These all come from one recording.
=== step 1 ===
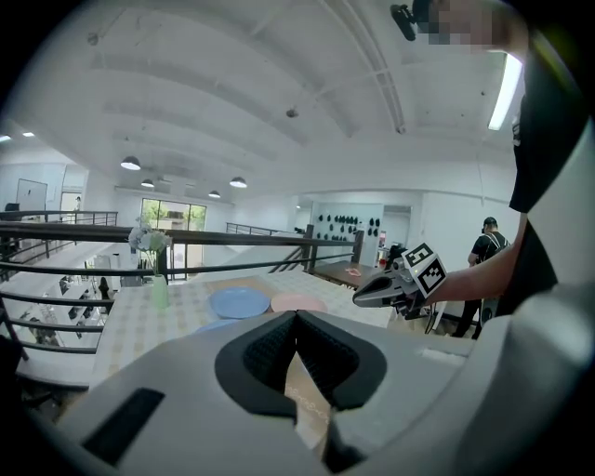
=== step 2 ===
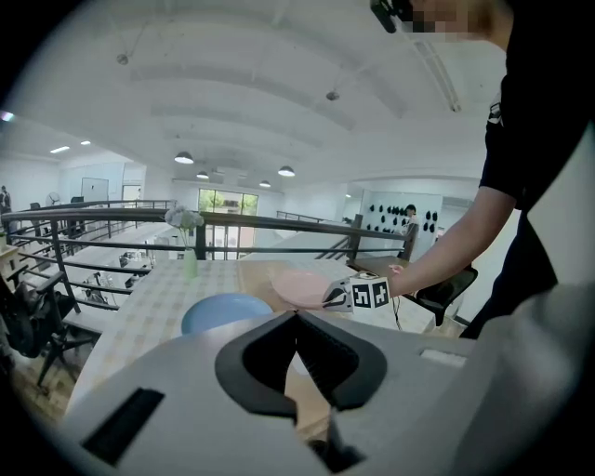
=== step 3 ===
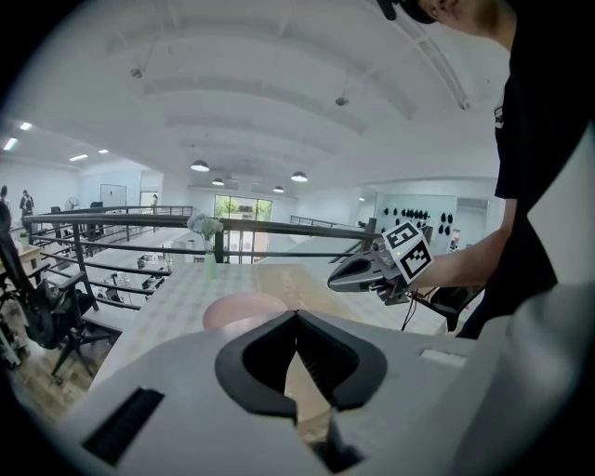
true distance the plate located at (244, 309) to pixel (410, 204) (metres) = 4.73
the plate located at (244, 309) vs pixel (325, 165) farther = pixel (325, 165)
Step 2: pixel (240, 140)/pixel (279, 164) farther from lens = pixel (279, 164)
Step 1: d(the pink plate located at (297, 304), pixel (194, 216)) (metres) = 5.78
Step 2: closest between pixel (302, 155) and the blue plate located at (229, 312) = blue plate located at (229, 312)
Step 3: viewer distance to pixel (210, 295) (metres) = 0.48
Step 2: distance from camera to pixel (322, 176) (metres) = 4.11
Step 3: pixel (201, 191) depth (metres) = 5.08
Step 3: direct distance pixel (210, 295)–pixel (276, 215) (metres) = 5.67
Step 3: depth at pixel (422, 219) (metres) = 3.12
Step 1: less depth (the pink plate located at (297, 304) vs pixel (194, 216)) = pink plate located at (297, 304)
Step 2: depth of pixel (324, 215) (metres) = 4.34
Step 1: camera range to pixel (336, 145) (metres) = 2.98
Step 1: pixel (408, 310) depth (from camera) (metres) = 0.24
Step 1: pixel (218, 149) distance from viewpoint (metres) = 3.38
